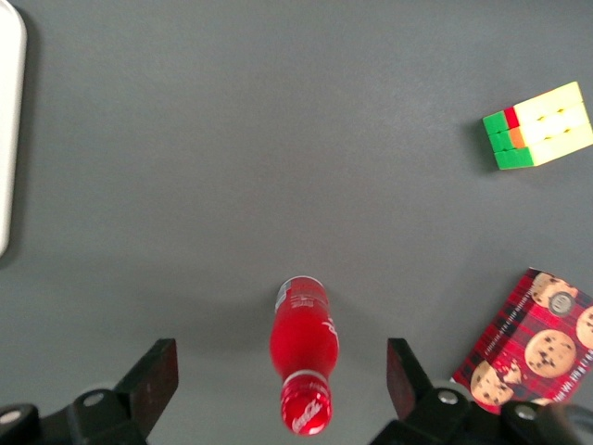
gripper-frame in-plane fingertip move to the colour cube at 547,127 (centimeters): 22.1 right; 11.5 up
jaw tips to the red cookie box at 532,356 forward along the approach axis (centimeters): 18.0
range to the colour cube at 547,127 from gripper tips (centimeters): 30.0
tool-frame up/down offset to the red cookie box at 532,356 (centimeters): 10.1 down
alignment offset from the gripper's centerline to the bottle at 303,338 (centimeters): 1.1 right; 3.9 down
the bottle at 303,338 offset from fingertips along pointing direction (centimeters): 8.9
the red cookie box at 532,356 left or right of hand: right
